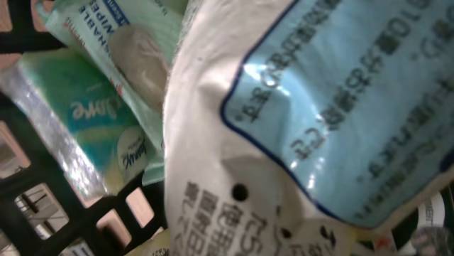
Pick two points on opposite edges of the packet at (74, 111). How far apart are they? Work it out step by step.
Actual span ≈ 7.3 cm
Endpoints: (30, 53), (127, 182)
Apparent span = √((127 - 30)² + (182 - 53)²) = 161 px
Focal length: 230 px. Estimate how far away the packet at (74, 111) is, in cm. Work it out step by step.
Depth = focal length · actual span / apparent span = 230 · 7.3 / 161 = 10.4 cm
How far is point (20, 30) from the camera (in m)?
0.116
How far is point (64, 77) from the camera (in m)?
0.105
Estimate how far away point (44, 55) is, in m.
0.103
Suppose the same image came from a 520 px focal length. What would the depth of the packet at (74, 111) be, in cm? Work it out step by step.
Depth = focal length · actual span / apparent span = 520 · 7.3 / 161 = 23.6 cm
